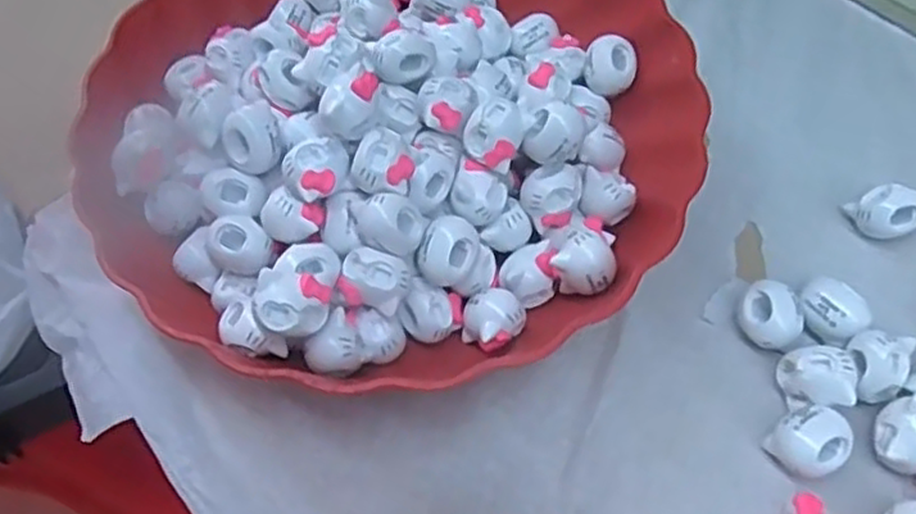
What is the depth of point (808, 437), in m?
0.265
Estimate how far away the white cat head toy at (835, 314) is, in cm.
30.1
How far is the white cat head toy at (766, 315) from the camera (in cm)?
29.9
